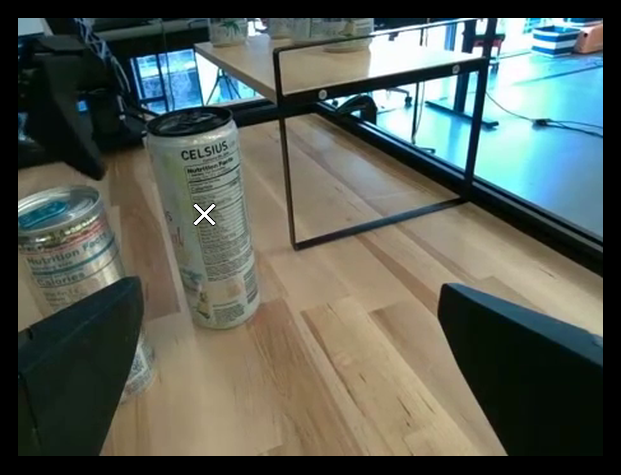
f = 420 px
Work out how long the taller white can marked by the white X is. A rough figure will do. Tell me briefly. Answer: Estimated 16 cm.
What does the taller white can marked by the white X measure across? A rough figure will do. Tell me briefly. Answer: roughly 5 cm
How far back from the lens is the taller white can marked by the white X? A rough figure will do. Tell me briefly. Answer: About 26 cm.
